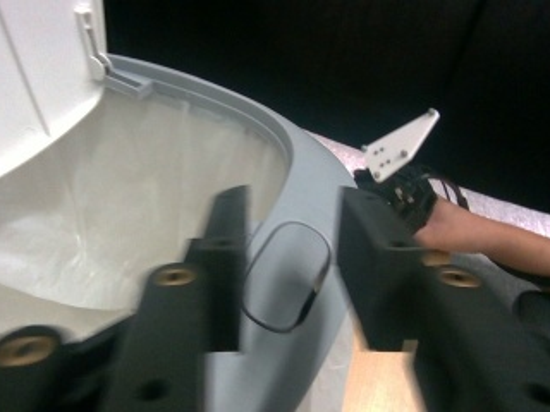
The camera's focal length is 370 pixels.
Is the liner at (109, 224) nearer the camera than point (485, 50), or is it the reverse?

Going with the liner at (109, 224).

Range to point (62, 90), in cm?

Point (62, 90) sits about 18.7 centimetres away.

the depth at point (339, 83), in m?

Close to 1.263 metres.

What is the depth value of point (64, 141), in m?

I'd say 0.224 metres.

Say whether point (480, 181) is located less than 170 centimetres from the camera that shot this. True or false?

True

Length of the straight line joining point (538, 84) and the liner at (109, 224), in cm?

The distance is about 125.2 centimetres.

